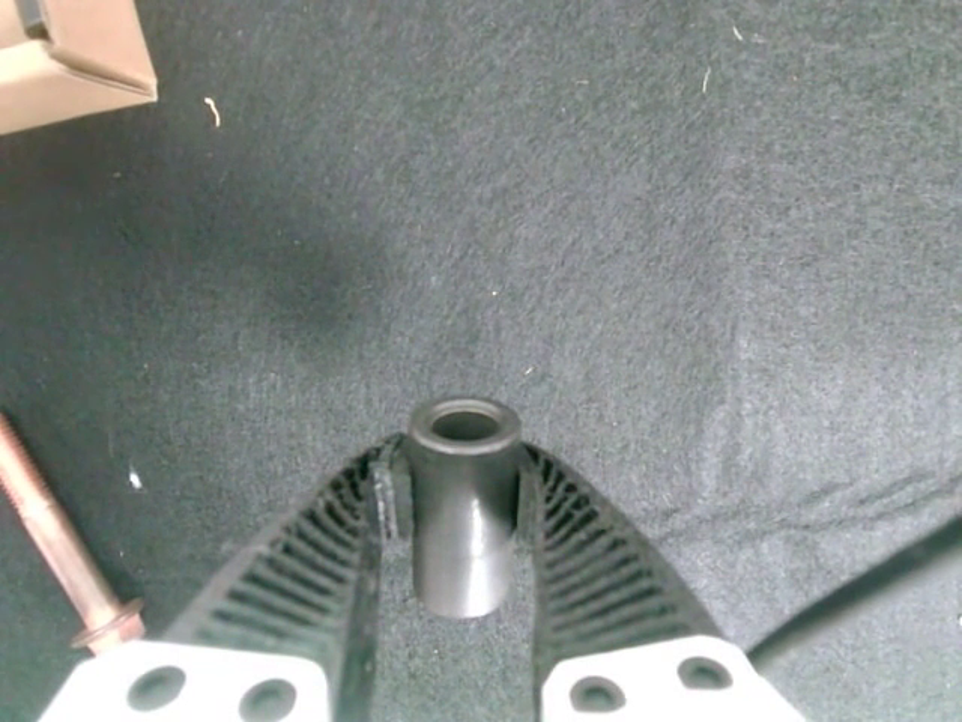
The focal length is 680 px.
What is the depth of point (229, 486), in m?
0.20
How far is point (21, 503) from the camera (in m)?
0.20
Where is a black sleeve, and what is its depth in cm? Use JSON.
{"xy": [462, 527], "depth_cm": 11.8}
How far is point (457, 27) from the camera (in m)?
0.18
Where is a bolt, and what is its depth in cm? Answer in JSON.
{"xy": [53, 542], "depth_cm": 20.0}
